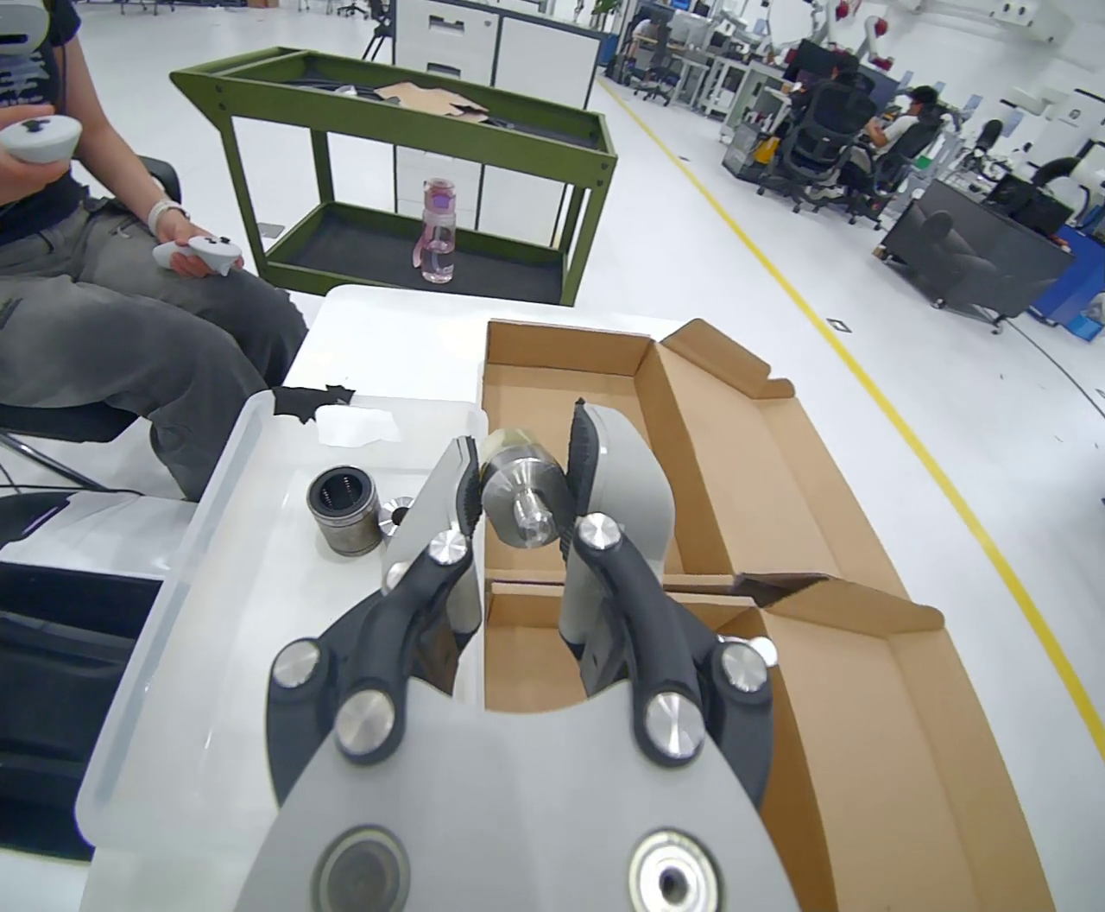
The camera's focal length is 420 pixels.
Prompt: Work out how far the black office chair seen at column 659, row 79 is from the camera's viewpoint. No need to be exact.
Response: It's roughly 475 cm from the lens.

